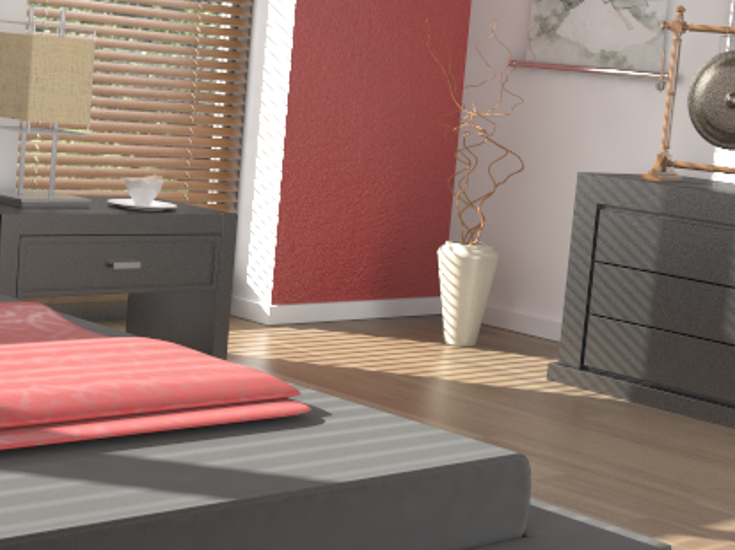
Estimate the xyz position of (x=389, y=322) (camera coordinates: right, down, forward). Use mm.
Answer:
(77, 159, 5329)

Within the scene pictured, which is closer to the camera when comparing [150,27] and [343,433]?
[343,433]

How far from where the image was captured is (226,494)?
1.94 m

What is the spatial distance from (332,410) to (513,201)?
300 centimetres

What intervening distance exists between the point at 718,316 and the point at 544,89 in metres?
1.40

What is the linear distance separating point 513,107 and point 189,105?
3.33ft

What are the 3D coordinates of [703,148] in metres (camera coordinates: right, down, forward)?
(1.04, -0.39, 4.80)

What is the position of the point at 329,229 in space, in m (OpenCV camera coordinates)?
(-0.12, -0.15, 5.20)

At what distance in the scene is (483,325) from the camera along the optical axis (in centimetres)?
543

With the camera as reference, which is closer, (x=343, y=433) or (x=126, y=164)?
(x=343, y=433)

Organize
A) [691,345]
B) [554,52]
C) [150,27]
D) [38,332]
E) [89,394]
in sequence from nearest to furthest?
[89,394], [38,332], [691,345], [150,27], [554,52]

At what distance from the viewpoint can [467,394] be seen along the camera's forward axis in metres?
4.22

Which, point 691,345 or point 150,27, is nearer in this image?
point 691,345

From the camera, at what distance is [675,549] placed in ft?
9.63

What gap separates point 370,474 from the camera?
2.09 m

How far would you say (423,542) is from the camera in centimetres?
214

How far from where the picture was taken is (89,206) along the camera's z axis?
13.4ft

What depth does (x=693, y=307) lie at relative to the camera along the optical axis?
13.7ft

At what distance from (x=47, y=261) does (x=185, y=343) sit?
587 mm

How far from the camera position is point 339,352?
4.69m

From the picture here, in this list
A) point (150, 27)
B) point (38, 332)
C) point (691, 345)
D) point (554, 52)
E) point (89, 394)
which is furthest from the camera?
point (554, 52)

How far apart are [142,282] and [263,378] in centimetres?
168

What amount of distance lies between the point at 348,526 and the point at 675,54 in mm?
2691
